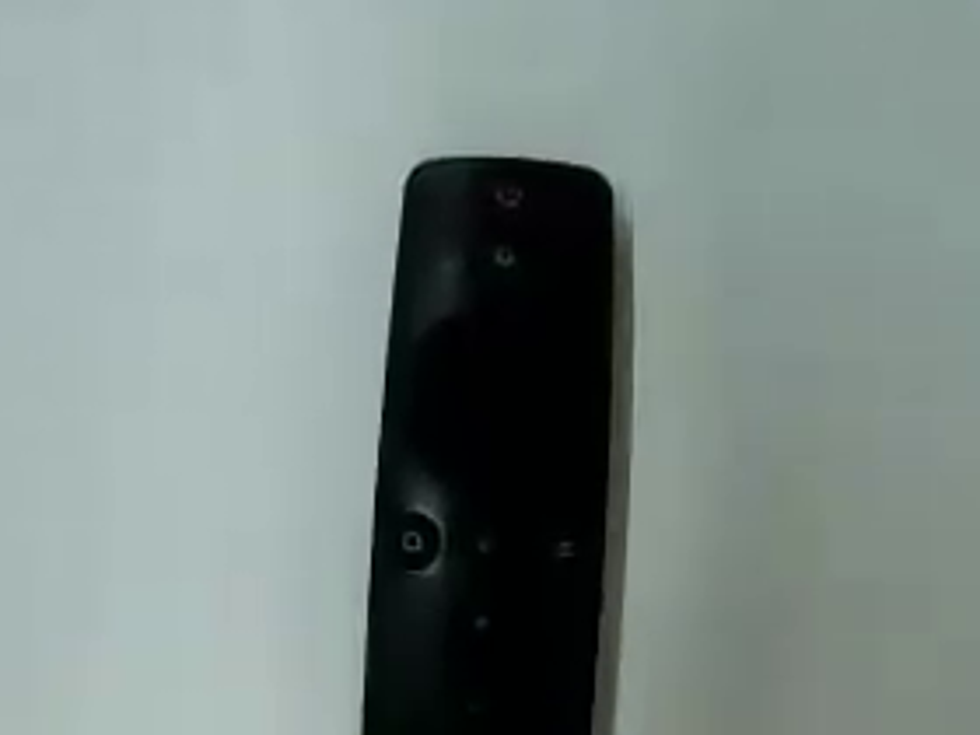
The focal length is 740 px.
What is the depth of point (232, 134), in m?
0.147
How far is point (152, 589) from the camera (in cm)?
13.9
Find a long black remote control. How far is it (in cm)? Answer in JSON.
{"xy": [498, 330], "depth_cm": 11.4}
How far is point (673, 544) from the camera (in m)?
0.134
